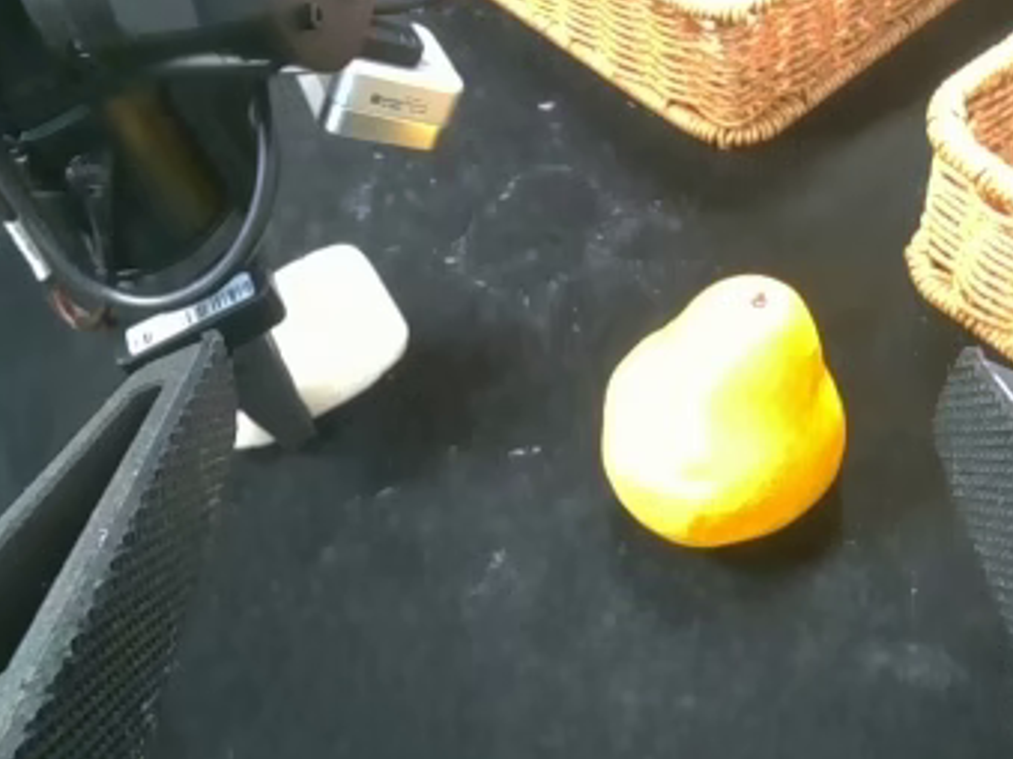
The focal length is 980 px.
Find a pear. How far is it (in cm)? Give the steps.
Pixel: (724, 416)
Edge pixels: (602, 457), (831, 377)
Apparent span = sqrt((831 - 602)**2 + (457 - 377)**2) = 243 px
Real span ~ 7.0 cm
Depth = focal length * real span / apparent span = 980 * 7.0 / 243 = 28.2 cm
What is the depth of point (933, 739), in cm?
26.3
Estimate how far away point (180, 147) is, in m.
0.268
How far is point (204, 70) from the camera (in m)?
0.248
